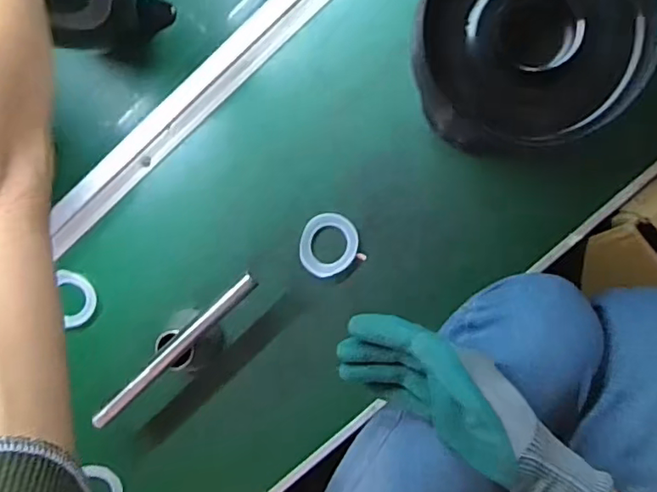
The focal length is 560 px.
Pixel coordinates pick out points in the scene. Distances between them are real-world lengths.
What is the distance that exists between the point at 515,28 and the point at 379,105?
9.55 inches

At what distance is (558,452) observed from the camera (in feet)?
1.22

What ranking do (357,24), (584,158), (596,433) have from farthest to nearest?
(584,158), (357,24), (596,433)

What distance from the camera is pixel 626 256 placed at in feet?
1.66

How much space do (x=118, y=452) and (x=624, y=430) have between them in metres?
0.48

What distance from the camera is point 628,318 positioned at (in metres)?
0.46

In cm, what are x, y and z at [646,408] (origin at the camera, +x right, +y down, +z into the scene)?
(23.9, 12.2, 42.4)

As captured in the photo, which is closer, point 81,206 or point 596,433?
point 596,433

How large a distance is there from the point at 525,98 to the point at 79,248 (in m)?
0.45

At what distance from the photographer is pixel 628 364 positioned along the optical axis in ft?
1.43

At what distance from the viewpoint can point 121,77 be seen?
587 millimetres

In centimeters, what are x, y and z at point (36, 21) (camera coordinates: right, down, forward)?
(-16.0, -12.3, 30.9)

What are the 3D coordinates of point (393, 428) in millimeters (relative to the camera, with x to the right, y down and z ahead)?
(58, 163, 503)

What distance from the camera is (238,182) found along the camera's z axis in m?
0.57

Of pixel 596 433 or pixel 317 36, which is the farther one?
pixel 317 36

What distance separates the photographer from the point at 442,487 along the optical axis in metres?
0.46

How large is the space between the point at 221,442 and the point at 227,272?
18.2 centimetres

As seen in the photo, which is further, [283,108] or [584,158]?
[584,158]

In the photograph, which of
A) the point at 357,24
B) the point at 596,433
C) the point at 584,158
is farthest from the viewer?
the point at 584,158

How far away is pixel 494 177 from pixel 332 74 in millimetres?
189

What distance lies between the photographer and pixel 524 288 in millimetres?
461

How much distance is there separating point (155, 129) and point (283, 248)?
0.585 ft

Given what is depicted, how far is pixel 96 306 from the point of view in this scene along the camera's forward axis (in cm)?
58.1
